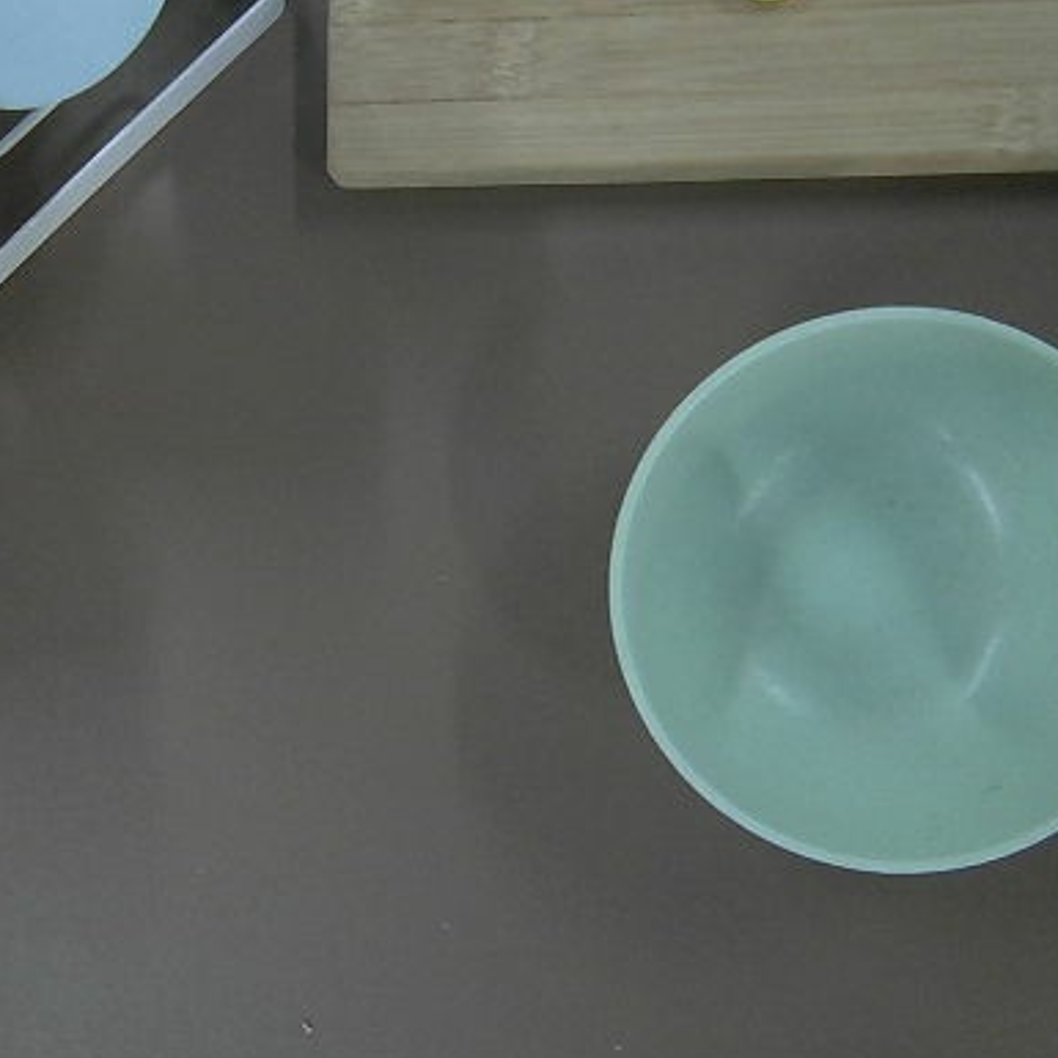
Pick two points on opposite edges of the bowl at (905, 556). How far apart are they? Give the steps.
Physical size: about 13.7 cm
Edge pixels: (902, 309), (902, 872)
Size in pixels = 872 - 309 = 563 px
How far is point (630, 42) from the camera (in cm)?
35.8
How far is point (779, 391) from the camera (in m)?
0.33
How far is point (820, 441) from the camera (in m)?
0.36
